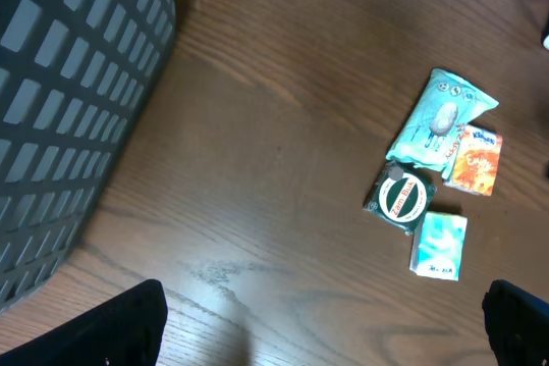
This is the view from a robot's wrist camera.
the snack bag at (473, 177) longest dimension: 2.9 inches
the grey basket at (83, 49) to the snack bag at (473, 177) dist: 14.9 inches
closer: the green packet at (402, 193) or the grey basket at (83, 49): the grey basket
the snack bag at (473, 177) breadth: 2.0 inches
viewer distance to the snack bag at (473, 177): 15.0 inches
